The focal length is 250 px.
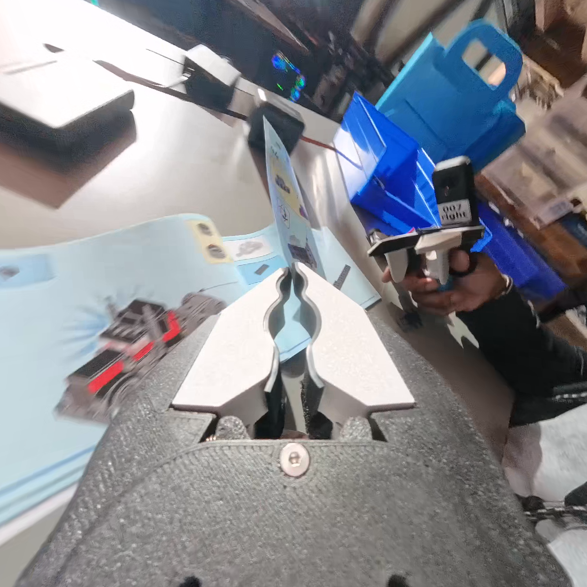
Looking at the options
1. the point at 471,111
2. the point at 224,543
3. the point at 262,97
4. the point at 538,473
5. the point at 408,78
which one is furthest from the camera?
the point at 408,78

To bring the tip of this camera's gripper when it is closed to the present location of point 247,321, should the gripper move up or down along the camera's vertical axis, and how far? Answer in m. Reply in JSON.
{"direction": "down", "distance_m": 0.027}

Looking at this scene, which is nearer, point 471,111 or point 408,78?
point 471,111

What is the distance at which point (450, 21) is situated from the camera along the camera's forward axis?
176.73 inches

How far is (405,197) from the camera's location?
0.604m

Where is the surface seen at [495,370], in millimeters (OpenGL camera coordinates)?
(320, -122, -390)

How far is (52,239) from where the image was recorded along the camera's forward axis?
0.511ft

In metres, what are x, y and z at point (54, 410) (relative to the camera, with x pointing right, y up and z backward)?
(-0.112, -0.055, -0.116)

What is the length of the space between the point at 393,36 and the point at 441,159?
544.3cm

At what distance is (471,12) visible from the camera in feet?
15.060

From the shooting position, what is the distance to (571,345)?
1.166 ft

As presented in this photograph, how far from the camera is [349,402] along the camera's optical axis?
2.57 inches

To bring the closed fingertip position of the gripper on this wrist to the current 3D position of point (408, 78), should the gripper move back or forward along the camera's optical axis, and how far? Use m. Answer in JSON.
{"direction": "forward", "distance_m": 0.501}

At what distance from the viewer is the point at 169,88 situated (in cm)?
33.5

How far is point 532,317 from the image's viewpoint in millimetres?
339

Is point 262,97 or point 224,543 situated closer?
point 224,543

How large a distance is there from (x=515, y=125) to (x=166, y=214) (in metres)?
0.773

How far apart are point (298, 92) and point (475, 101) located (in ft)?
10.519

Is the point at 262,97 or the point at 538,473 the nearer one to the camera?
the point at 538,473

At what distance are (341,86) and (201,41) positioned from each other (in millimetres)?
2325

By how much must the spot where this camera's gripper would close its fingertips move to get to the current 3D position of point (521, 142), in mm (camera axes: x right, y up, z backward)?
(1308, 850, -1262)

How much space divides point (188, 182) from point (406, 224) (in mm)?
400

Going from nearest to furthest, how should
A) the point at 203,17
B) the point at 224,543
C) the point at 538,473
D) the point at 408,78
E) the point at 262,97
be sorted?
the point at 224,543
the point at 538,473
the point at 262,97
the point at 408,78
the point at 203,17

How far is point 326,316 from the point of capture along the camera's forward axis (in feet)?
0.311

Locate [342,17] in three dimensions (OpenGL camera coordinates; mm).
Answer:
(683, 3846, -3429)

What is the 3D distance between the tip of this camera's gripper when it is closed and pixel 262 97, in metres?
0.312

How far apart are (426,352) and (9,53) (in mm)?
524
